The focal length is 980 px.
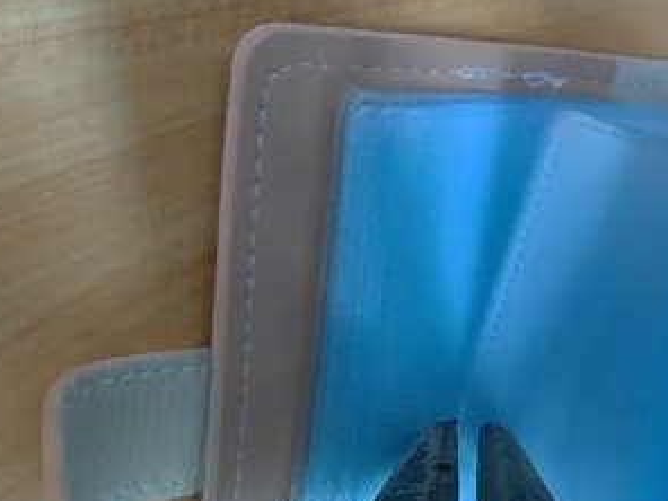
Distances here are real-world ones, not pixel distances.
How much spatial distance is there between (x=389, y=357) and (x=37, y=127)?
56 mm

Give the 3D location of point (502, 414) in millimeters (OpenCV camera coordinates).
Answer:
(26, 25, 145)

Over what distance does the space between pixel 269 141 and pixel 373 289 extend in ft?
0.08

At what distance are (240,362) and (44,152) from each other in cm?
3.6

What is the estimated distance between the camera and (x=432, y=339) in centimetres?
14.1

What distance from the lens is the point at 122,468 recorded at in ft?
0.42

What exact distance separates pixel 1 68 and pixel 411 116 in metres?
0.05

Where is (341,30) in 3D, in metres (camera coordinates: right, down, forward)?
(0.001, -0.027, 0.124)

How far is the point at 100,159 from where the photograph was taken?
0.12 meters

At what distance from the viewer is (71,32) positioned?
0.363 ft

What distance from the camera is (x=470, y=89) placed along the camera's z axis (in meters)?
0.14

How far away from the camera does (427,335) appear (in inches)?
5.53

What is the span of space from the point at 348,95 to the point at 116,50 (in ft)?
0.09

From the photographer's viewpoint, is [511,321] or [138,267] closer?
[138,267]

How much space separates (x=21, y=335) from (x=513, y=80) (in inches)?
2.85

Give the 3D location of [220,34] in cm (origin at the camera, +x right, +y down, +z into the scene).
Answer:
(-1.3, -2.5, 11.8)

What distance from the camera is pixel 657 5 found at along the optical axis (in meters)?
0.15

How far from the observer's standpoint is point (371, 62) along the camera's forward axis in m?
0.13

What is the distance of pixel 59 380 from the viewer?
4.83 inches
